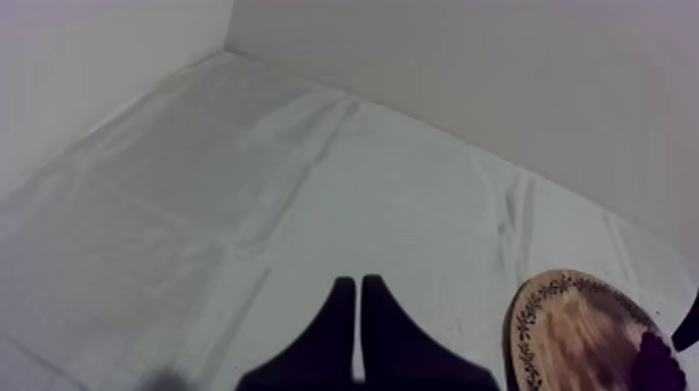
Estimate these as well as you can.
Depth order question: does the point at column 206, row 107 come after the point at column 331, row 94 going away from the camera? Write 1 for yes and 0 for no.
0
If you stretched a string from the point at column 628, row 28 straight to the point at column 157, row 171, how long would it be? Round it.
Going straight from the point at column 628, row 28 to the point at column 157, row 171 covers 67 centimetres.
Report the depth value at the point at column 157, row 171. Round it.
In this image, the depth of the point at column 157, row 171 is roughly 40 centimetres.
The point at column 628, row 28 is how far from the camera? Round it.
Seen from the camera, the point at column 628, row 28 lies at a depth of 45 centimetres.
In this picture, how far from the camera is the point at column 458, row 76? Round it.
The camera sees the point at column 458, row 76 at a depth of 59 centimetres.
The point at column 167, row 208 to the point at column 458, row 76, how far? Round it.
The point at column 167, row 208 and the point at column 458, row 76 sit about 45 centimetres from each other.
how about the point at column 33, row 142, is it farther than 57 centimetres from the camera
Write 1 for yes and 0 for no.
0
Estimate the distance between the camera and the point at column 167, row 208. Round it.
The picture puts the point at column 167, row 208 at a depth of 37 centimetres.
